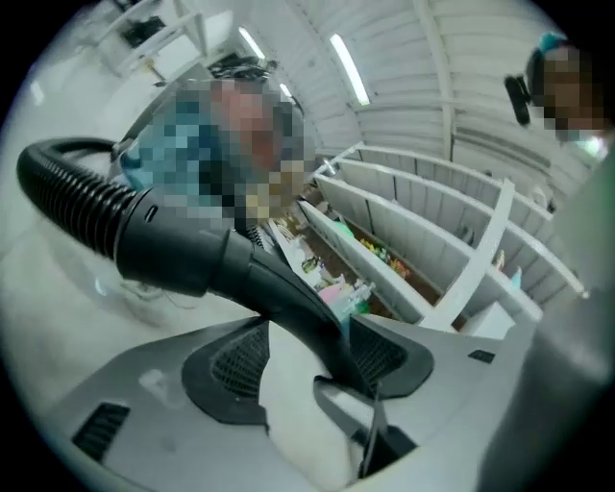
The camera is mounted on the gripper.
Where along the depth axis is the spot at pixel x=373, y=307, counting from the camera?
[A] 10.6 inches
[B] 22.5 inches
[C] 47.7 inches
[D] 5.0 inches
[C] 47.7 inches
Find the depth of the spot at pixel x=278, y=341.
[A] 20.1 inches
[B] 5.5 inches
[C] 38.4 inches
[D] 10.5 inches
[A] 20.1 inches
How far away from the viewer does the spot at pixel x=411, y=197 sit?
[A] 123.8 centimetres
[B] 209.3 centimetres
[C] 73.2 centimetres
[A] 123.8 centimetres
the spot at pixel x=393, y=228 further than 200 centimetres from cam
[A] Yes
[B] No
[B] No
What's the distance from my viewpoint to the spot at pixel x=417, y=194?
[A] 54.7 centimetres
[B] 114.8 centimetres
[B] 114.8 centimetres
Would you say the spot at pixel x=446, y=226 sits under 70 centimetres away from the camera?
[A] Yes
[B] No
[B] No
